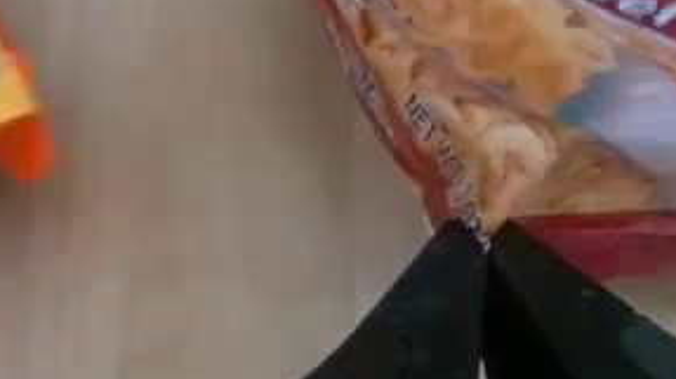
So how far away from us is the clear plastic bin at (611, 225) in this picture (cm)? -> clear plastic bin not found
Where in the image can you see a red Roast Beef packet? -> (582, 22)
